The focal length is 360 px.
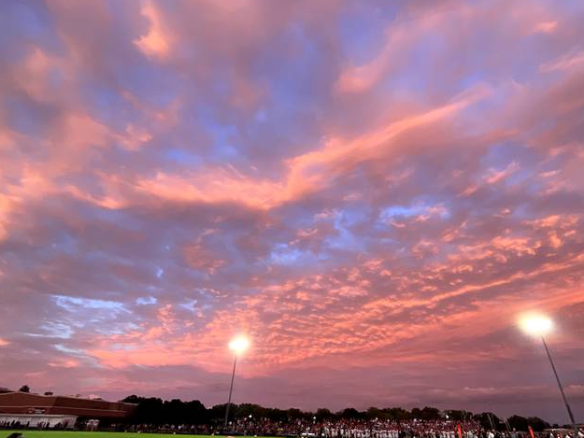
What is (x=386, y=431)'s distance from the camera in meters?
57.9

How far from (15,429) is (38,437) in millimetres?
29597

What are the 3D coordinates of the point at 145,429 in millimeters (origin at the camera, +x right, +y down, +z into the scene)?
(-27939, 41138, 69230)

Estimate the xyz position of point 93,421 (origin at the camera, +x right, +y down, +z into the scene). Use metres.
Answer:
(-38.30, 40.23, 70.97)

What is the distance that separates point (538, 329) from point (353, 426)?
138 feet

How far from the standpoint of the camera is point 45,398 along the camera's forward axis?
79.6 m

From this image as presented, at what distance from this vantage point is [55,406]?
79.1 meters

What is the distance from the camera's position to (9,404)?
7631cm

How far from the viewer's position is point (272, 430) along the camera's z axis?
63.8 m

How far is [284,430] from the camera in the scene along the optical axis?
6473cm

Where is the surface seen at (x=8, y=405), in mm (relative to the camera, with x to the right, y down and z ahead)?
(-57777, 39152, 76315)

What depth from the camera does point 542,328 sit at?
3884cm

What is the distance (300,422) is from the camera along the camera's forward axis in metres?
74.5

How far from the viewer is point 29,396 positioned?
258 ft
